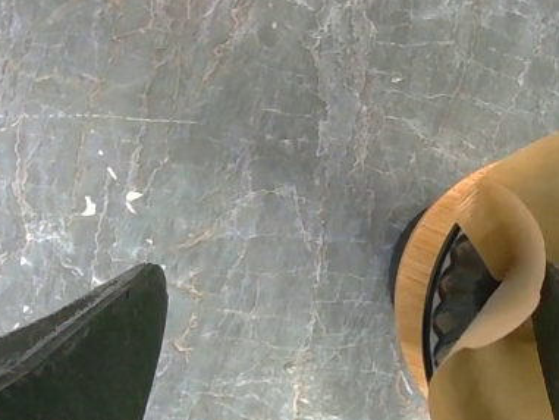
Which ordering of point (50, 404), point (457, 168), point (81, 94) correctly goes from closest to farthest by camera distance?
point (50, 404), point (457, 168), point (81, 94)

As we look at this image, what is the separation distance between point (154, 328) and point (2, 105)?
0.27 metres

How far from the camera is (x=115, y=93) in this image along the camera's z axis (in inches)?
14.34

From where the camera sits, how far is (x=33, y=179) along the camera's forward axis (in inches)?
14.48

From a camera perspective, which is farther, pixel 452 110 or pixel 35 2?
pixel 35 2

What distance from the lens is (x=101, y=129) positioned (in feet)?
1.20

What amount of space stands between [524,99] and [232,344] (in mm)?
209

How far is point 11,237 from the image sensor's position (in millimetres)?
368

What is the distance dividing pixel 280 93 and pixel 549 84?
149 millimetres

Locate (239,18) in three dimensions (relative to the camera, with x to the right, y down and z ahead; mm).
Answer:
(-21, -107, 358)

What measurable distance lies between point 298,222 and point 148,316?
212mm

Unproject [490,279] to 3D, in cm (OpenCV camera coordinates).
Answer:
(5.2, 1.7, 15.1)

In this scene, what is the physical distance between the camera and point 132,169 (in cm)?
36.1

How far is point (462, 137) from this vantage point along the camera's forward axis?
0.34m

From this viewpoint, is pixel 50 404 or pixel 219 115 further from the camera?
pixel 219 115

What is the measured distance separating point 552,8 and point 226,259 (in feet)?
0.75

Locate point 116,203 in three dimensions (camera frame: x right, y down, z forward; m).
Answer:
(-0.088, -0.004, 0.362)

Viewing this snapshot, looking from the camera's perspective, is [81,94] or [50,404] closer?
[50,404]

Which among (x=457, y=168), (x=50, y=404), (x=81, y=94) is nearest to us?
(x=50, y=404)

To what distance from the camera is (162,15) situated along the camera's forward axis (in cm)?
36.3

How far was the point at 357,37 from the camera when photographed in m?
0.35

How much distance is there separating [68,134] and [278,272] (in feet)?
0.46

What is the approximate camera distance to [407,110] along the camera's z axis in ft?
1.13
